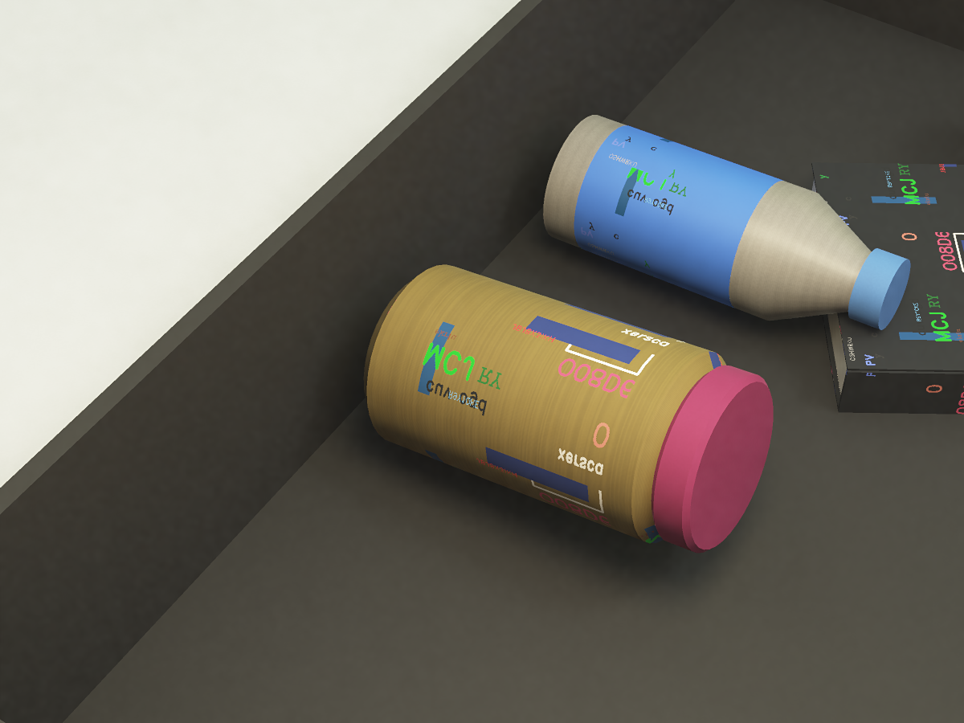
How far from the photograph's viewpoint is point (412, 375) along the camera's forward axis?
670 millimetres

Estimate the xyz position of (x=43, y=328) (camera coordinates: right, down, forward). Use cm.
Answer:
(-18.4, -1.4, 77.7)

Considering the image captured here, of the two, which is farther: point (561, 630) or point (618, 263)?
point (618, 263)

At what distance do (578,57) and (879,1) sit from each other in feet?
0.675

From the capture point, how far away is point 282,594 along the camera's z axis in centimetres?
68.1

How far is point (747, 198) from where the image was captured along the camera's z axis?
73.7 centimetres

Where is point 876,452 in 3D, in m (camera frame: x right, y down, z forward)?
(0.156, 0.036, 0.731)

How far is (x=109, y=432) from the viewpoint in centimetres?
59.1

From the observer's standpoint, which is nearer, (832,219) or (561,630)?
(561,630)

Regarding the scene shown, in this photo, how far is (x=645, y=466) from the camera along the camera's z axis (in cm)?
62.6

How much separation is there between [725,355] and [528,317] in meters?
0.134

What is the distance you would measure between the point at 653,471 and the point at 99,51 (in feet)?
1.368

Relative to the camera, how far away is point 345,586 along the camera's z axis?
26.92 inches

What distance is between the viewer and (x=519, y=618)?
67.5cm

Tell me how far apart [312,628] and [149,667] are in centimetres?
5.9

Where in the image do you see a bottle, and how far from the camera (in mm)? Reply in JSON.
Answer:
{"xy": [715, 227], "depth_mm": 737}

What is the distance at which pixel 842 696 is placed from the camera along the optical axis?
65.4 cm

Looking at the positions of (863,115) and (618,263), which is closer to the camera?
(618,263)
